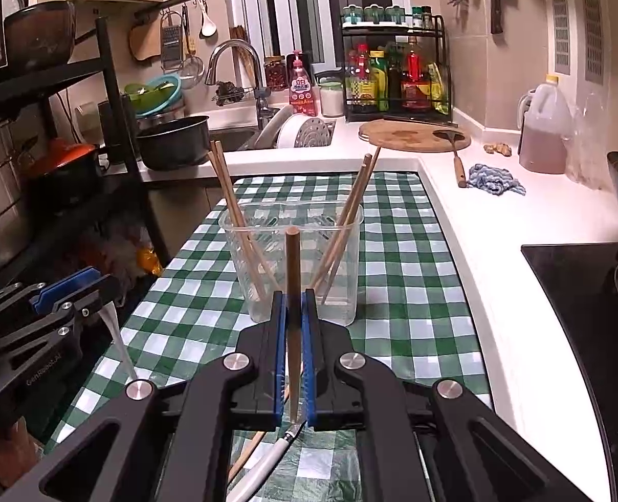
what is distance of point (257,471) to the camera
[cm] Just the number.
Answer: 24.0
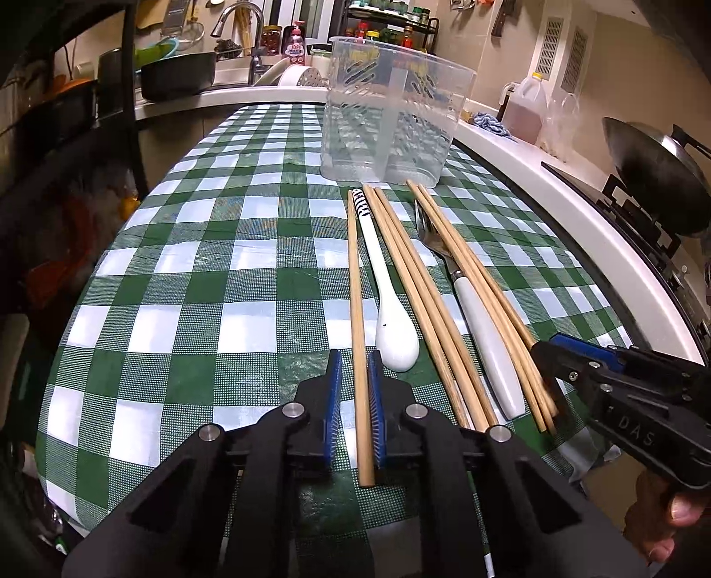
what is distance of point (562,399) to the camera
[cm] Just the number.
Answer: 12.7
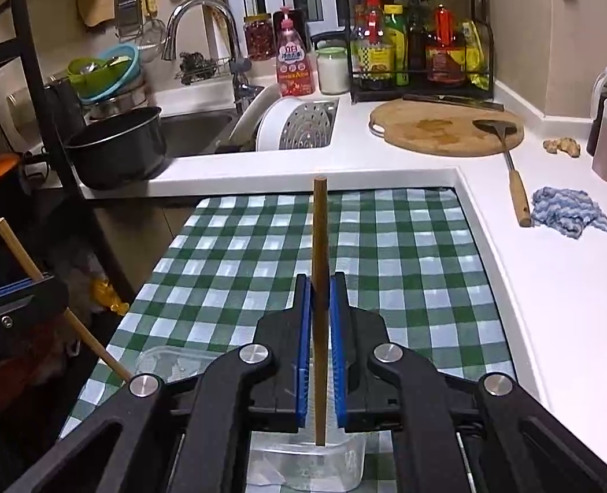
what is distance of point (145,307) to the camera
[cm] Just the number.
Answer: 46.7
